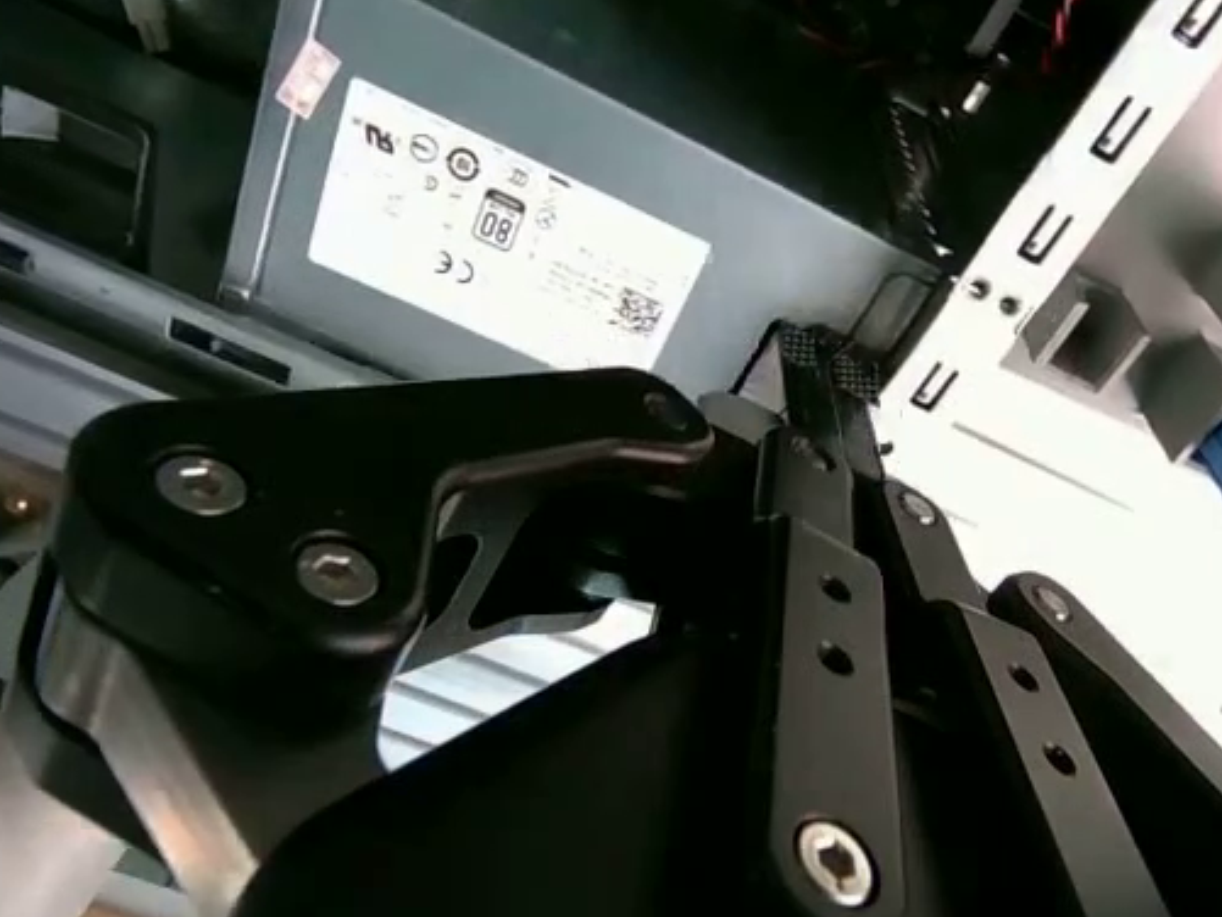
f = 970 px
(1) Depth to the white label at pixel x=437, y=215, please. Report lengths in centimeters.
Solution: 20.1 centimeters
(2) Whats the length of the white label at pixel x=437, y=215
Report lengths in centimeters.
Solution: 7.7 centimeters
